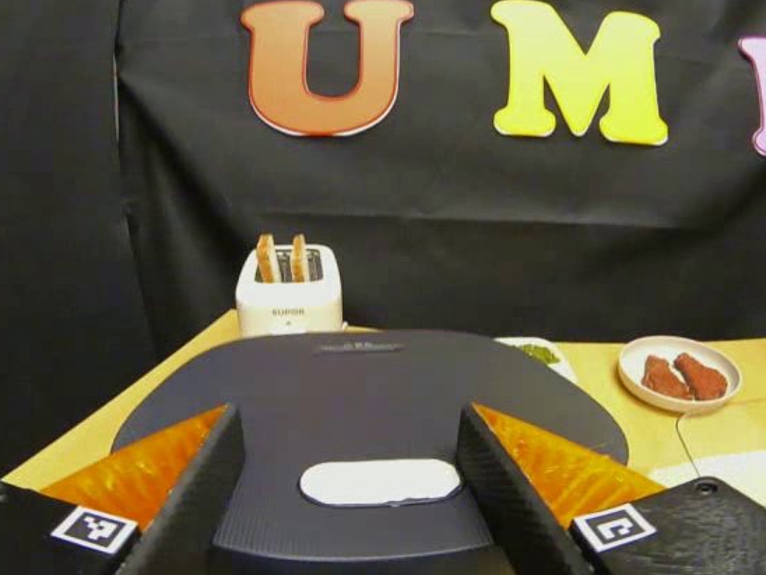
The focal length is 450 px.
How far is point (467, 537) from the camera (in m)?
0.095
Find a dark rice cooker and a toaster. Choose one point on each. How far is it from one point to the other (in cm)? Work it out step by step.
Dark rice cooker: pixel (366, 564), depth ≈ 8.8 cm
Toaster: pixel (288, 290), depth ≈ 45.5 cm
Gap across the image ≈ 8.5 cm
Depth gap = 45.5 - 8.8 = 36.7 cm
Distance = sqrt(gap across the image^2 + depth gap^2) = sqrt(8.5^2 + 36.7^2) = 37.7 cm
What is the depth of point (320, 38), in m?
0.693
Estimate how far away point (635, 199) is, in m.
0.671
